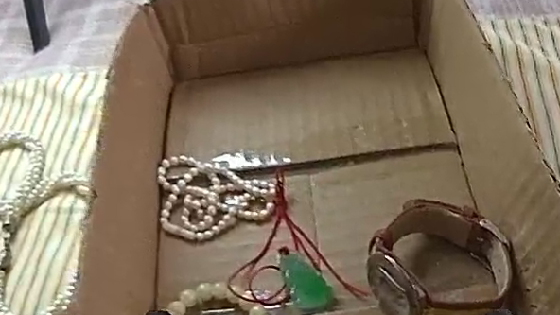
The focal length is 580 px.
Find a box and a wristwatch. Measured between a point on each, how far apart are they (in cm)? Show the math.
Box: at (358, 77), depth ≈ 32.6 cm
Wristwatch: at (399, 290), depth ≈ 22.8 cm
Offset across the image ≈ 10.1 cm
Depth offset = 32.6 - 22.8 = 9.8 cm
Straight-line distance = sqrt(offset across the image^2 + depth offset^2) = sqrt(10.1^2 + 9.8^2) = 14.1 cm
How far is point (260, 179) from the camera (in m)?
0.291
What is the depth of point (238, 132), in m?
0.310
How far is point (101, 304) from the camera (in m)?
0.205
